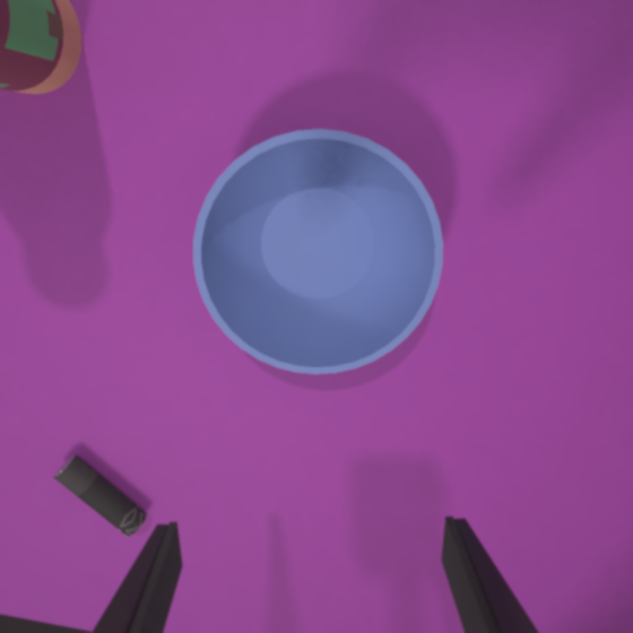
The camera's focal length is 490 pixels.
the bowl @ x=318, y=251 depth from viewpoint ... 21.5cm
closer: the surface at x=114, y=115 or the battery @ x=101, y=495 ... The surface at x=114, y=115
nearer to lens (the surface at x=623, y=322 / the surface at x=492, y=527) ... The surface at x=623, y=322
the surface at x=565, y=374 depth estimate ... 24.3cm
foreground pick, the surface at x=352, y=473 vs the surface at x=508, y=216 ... The surface at x=508, y=216
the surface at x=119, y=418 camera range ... 24.9cm
